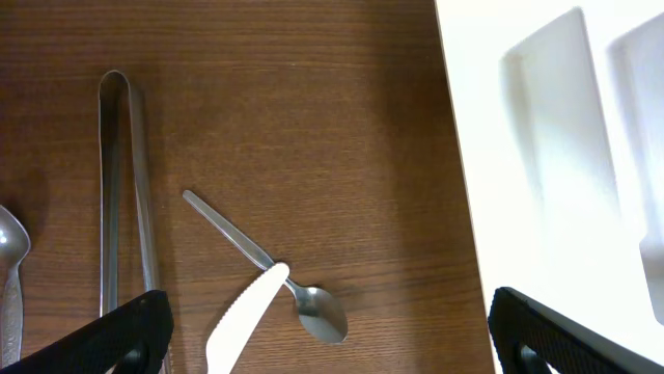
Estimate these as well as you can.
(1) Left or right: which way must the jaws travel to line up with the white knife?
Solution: Left
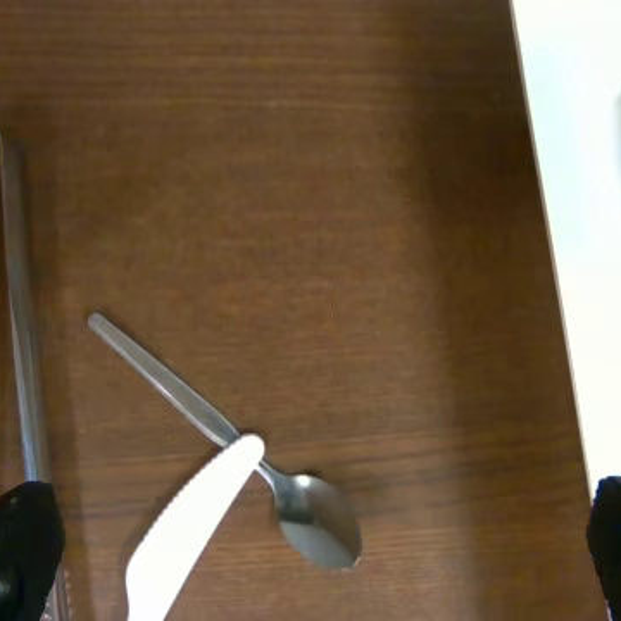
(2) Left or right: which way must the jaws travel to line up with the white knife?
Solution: Left
